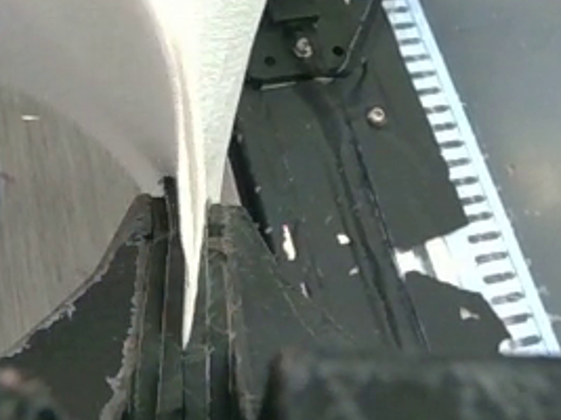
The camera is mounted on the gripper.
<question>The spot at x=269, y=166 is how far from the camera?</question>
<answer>about 47.3 cm</answer>
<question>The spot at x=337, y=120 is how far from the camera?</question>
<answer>about 49.2 cm</answer>
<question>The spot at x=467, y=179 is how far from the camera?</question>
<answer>about 49.4 cm</answer>
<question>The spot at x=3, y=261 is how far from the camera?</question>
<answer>about 42.9 cm</answer>
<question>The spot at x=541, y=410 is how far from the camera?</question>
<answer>about 3.5 cm</answer>
